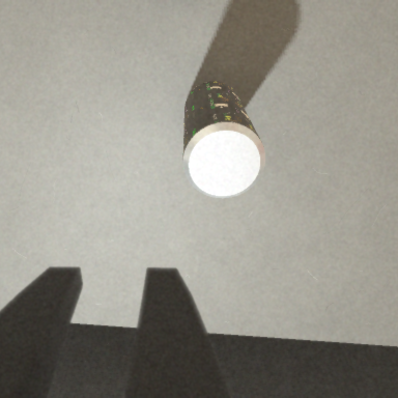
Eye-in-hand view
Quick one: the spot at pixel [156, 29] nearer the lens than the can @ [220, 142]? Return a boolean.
False

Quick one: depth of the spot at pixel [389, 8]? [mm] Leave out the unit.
313

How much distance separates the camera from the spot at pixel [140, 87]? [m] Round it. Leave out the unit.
0.34

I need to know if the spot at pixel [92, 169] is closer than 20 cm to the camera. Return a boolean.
False

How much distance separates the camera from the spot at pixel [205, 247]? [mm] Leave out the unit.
427

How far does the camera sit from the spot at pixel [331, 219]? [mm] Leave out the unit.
413

